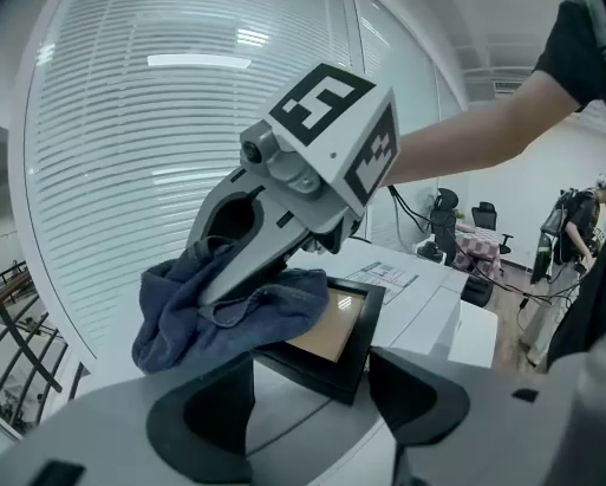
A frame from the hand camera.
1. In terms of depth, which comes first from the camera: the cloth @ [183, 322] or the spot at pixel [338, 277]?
Closer: the cloth @ [183, 322]
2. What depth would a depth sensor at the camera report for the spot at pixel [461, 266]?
It's about 145 centimeters away.
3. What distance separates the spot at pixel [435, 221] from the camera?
The camera is 127 centimeters from the spot at pixel [435, 221].
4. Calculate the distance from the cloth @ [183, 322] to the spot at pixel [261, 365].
Estimated: 6 centimeters.
